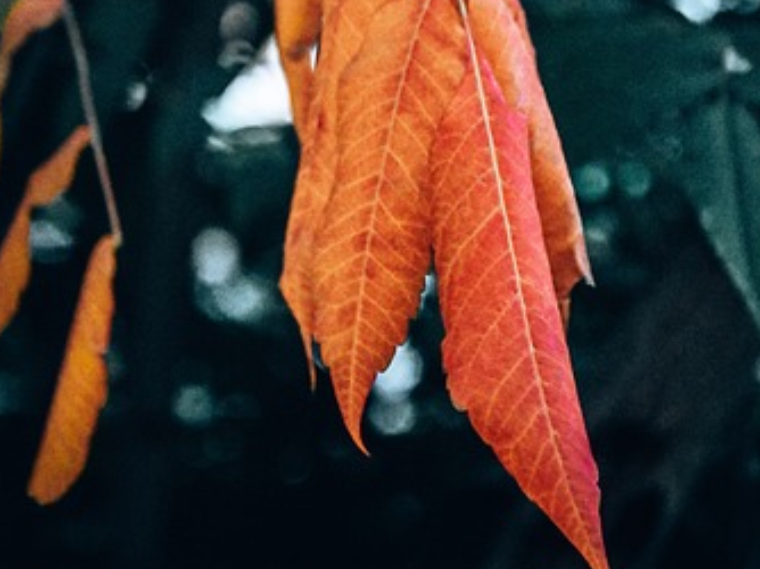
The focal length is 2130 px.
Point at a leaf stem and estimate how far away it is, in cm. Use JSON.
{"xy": [89, 105], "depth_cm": 46.1}
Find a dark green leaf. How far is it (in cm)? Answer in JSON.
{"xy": [736, 199], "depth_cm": 47.8}
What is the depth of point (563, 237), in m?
0.39
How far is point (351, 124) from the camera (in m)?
0.38
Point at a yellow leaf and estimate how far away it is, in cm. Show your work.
Pixel: (78, 383)
Edge pixels: (48, 504), (112, 237)
Size in the image = √((112 - 48)² + (504 - 237)²) = 275 px
Actual size ≈ 5.7 cm
Depth = focal length · actual size / size in the image = 2130 · 5.7 / 275 = 44.1 cm
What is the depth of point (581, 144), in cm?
51.4
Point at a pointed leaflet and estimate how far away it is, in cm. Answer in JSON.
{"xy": [510, 310], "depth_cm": 36.3}
